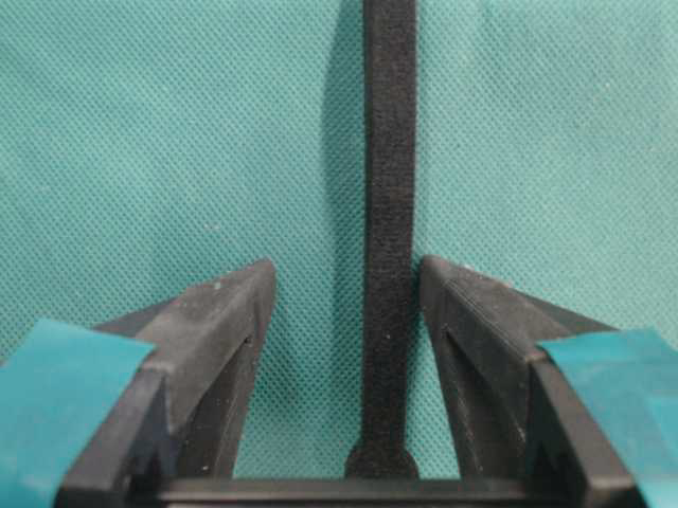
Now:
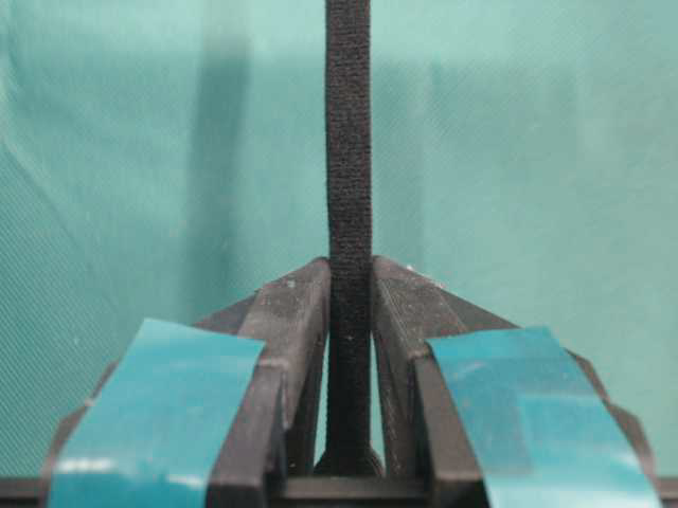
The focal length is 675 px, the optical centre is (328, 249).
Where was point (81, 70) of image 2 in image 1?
out of view
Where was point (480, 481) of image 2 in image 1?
on the gripper
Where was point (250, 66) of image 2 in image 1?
out of view
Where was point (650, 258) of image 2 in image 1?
out of view
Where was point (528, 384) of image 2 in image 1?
on the gripper
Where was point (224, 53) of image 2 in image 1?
out of view
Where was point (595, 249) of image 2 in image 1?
out of view
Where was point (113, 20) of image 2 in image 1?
out of view
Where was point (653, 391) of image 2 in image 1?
out of view
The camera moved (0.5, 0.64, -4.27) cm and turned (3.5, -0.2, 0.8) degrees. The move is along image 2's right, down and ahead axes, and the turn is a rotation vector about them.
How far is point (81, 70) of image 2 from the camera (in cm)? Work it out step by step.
Same point in image 1: out of view, so can't triangulate
Estimated depth ≈ 21.5 cm
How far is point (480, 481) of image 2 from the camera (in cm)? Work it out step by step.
Same point in image 1: it moves with the camera, so can't triangulate
Estimated depth ≈ 6.3 cm
